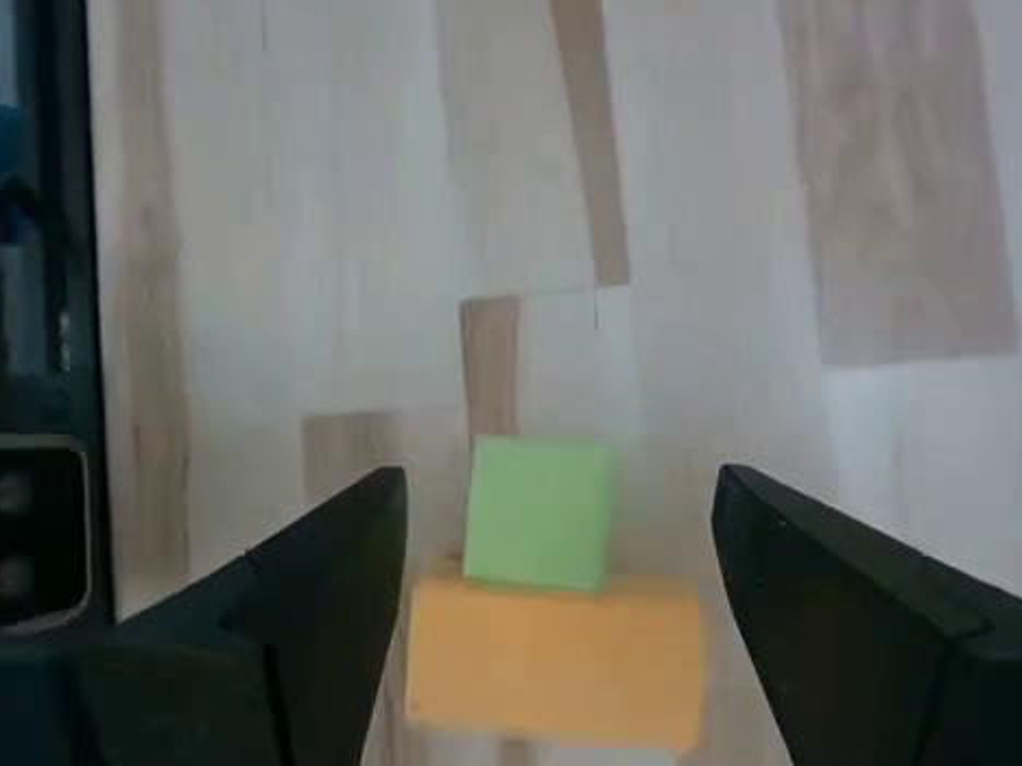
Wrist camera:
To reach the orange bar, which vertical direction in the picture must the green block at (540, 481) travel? down
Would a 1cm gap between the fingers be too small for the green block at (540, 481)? Yes.
